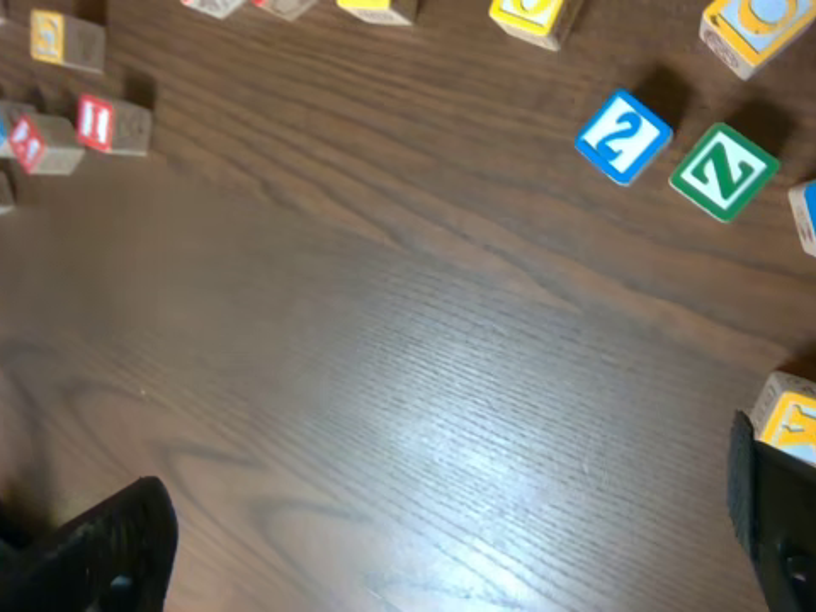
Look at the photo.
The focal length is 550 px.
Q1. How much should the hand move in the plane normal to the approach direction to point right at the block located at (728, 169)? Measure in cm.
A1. 11.7 cm to the right, 2.9 cm up

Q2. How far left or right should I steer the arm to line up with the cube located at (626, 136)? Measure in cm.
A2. 8.1 cm to the right

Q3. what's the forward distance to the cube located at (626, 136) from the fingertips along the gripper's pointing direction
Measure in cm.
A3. approximately 16.9 cm

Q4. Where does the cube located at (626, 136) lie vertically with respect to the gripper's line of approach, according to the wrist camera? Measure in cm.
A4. 3.9 cm up

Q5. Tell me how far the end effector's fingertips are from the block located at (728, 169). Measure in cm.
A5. approximately 19.3 cm

